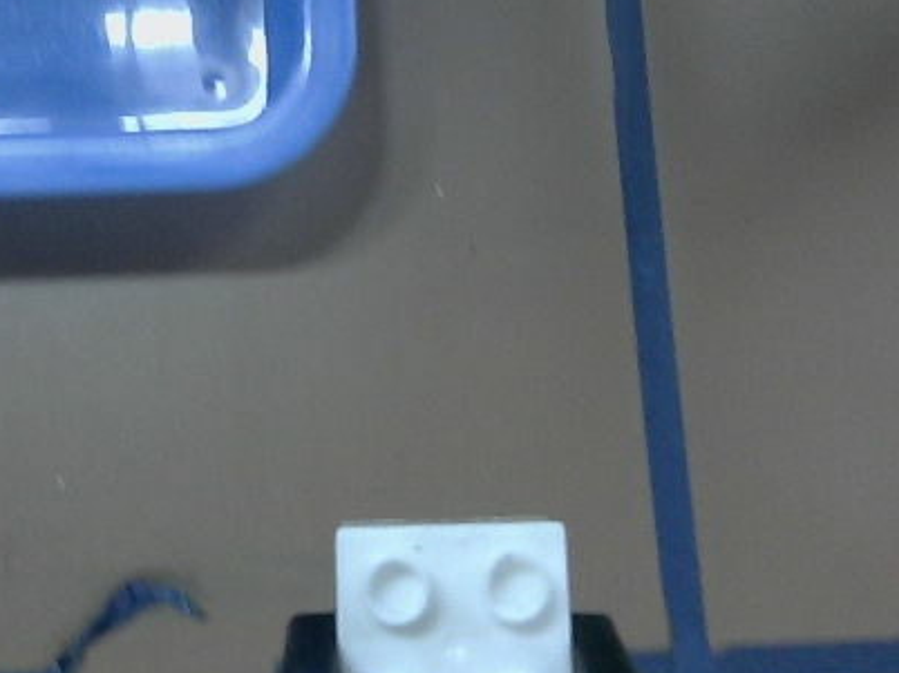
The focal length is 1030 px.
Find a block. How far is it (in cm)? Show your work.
Location: (450, 611)
Edges: (339, 648), (569, 641)
Size in the image = sqrt((569 - 339)^2 + (648 - 641)^2) = 230 px
Real size: about 3.1 cm
Depth = focal length * real size / size in the image = 1030 * 3.1 / 230 = 13.9 cm
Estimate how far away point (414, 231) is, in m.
0.276
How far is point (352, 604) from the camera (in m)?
0.141
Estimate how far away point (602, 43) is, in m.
0.288
